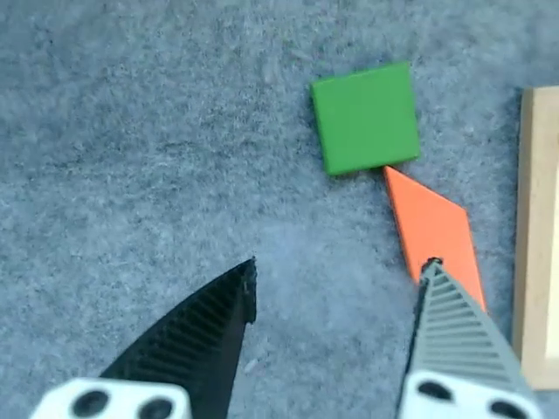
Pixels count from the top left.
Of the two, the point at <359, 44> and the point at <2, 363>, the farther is the point at <2, 363>.
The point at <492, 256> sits 16 centimeters from the camera.
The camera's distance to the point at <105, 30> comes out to 15 centimeters.
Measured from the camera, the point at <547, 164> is 14 centimeters away.
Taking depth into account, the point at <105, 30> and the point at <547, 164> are 17 centimeters apart.
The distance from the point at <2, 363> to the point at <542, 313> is 24 centimeters.
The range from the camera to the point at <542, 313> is 15 centimeters.
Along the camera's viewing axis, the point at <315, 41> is 14 centimeters out.
